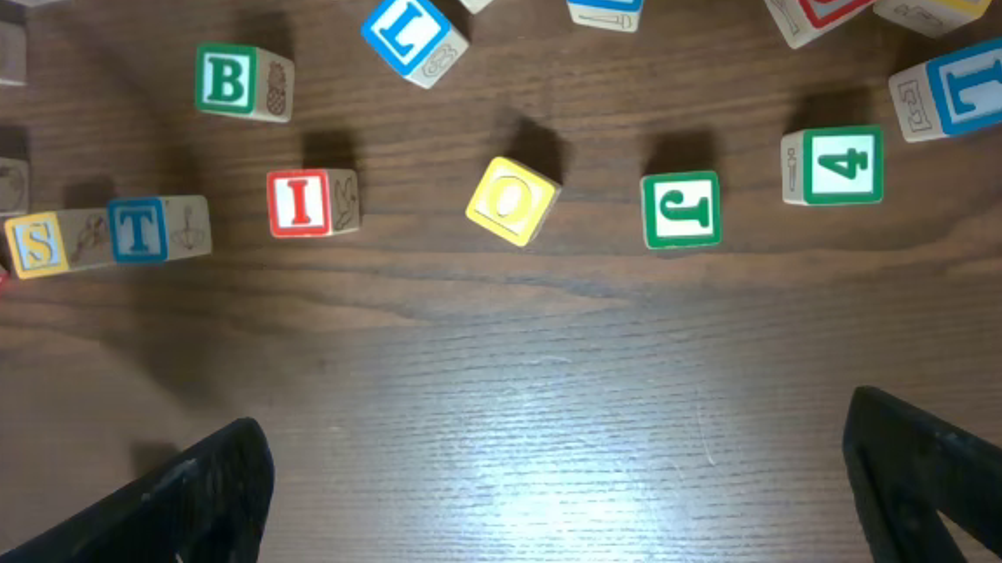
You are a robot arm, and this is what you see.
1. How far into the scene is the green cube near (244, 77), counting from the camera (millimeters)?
The camera is 248 millimeters from the green cube near (244, 77).
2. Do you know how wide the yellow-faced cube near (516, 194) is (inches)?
I'd say 1.2 inches.
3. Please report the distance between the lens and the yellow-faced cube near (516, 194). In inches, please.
9.3 inches from the camera.
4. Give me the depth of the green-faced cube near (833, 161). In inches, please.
Looks like 8.6 inches.
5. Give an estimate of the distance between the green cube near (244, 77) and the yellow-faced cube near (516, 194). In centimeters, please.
I'd say 13.2 centimeters.
